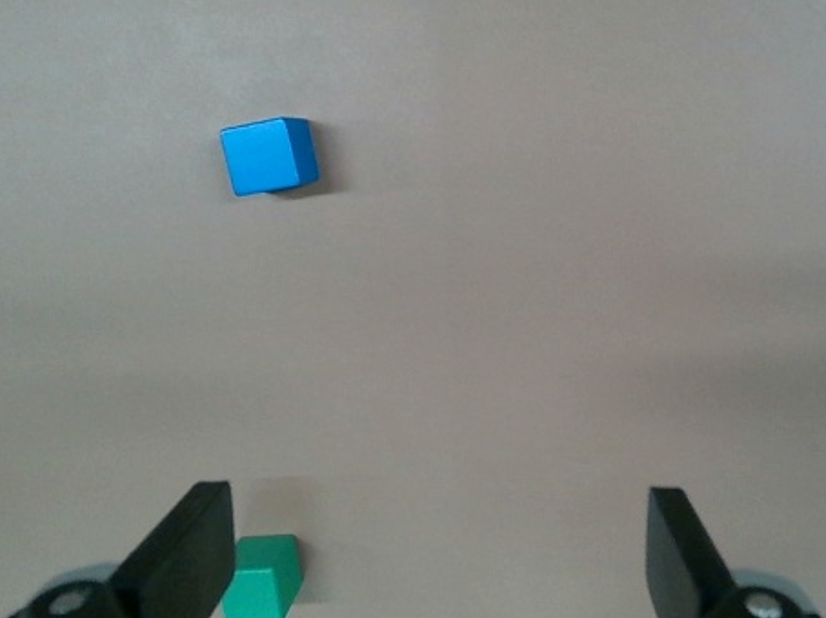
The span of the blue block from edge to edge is 6.6 cm.
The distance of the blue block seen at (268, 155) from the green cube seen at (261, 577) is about 33.3 cm.
